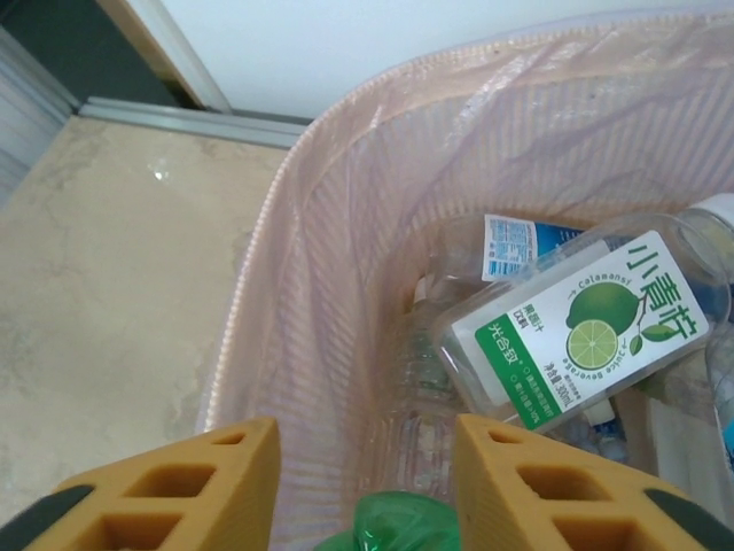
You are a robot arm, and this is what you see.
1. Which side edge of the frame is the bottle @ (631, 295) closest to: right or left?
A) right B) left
A
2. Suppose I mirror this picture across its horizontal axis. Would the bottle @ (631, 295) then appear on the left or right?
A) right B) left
A
